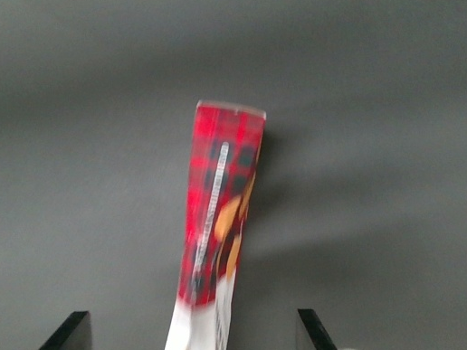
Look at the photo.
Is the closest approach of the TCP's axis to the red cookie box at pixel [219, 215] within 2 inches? Yep.
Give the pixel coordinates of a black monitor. Not found.
